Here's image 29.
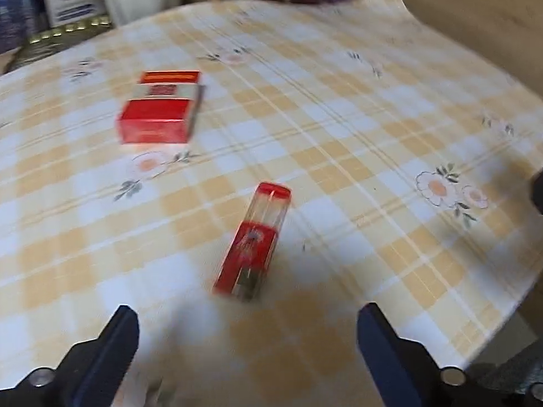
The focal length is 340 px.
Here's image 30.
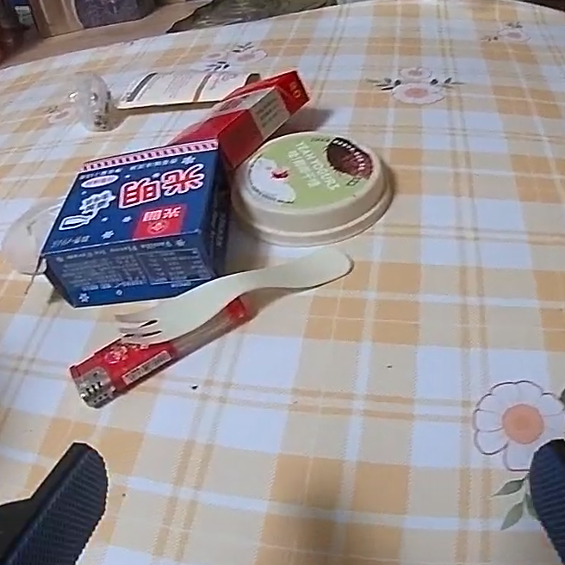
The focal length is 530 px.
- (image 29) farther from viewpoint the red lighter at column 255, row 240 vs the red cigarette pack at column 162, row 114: the red cigarette pack
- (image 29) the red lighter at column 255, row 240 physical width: 2.4 cm
